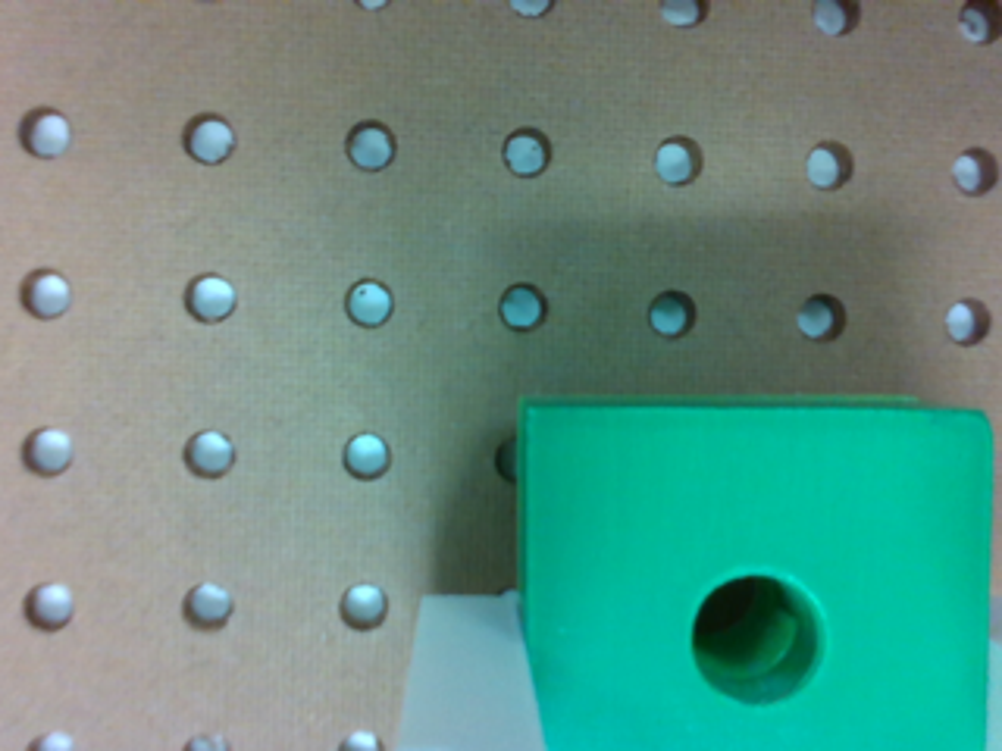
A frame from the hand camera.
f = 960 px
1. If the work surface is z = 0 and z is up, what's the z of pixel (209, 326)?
0 millimeters
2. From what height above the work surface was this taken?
160 millimeters
